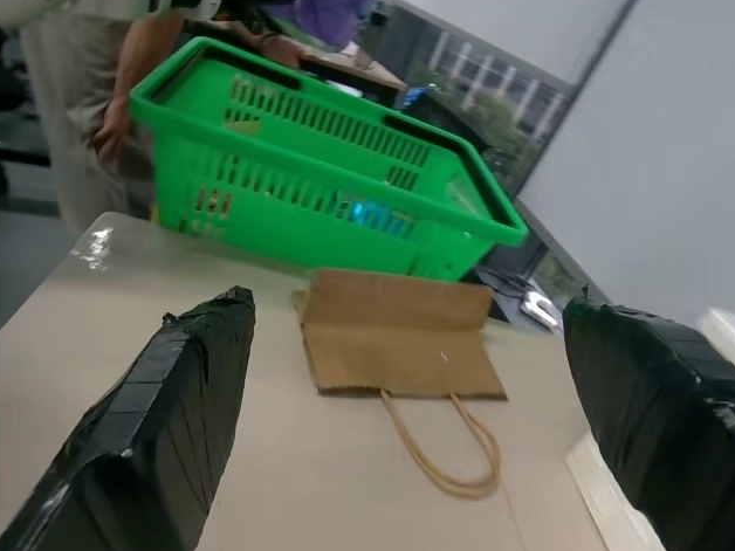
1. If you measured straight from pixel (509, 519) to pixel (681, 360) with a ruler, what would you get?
0.266 m.
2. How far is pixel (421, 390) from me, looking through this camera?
0.358 m.
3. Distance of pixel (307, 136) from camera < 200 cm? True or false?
True.
